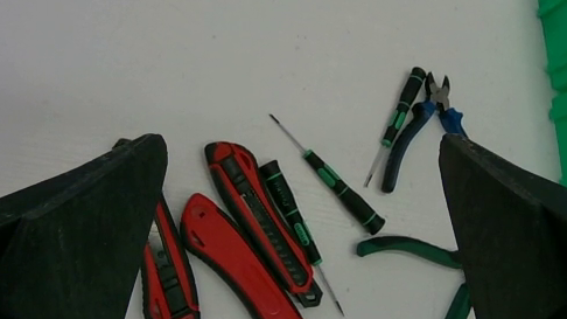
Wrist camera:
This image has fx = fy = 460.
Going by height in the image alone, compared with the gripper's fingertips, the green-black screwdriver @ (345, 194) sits lower.
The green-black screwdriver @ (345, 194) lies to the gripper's right.
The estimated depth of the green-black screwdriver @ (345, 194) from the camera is 41 centimeters.
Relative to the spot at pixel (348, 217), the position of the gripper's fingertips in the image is higher.
